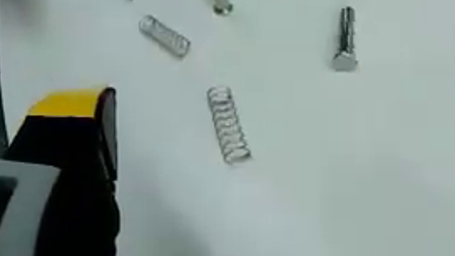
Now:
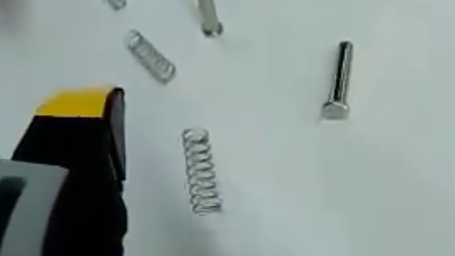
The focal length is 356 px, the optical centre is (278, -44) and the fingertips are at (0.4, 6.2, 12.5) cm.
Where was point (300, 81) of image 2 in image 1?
[308, 42]
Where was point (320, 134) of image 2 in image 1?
[332, 81]
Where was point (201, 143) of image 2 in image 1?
[224, 102]
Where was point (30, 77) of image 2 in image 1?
[47, 65]
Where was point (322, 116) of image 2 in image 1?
[331, 68]
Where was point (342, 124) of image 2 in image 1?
[351, 75]
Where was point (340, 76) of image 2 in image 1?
[346, 35]
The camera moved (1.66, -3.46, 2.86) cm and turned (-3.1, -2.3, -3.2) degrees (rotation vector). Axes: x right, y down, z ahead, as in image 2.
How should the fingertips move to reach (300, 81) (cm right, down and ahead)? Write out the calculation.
Same point in image 1: (308, 42)
Lens distortion: small
With the camera's turn undone = (308, 42) rotated by (3.1, 2.3, 3.2) degrees = (318, 24)
Parallax in y = 24 - 81 = -57 px
Pixels from centre = 24 - (-44) = 68 px
Depth = (focal length * move down - pixels from centre * move ahead) / parallax = (356 * (-3.46) - 68 * 2.86) / (-57) = (-1231.76 - 194.48) / (-57) = -1426.24 / (-57) = 25.0 cm
Right of the camera: about 1.6 cm
Down from the camera: about 9.1 cm
From the fingertips = (right, down, depth) - fingertips = (1.6, 9.1, 25.0) - (0.4, 6.2, 12.5) = (1.2, 2.9, 12.5) cm
Between the fingers? no
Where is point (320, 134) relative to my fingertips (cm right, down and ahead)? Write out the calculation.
Same point in image 1: (332, 81)
Lens distortion: too large to triangulate
Depth by eye: about 20.0 cm
Right of the camera: about 2.6 cm
Down from the camera: about 11.1 cm
From the fingertips = (right, down, depth) - fingertips = (2.6, 11.1, 20.0) - (0.4, 6.2, 12.5) = (2.2, 4.9, 7.5) cm
Between the fingers? no
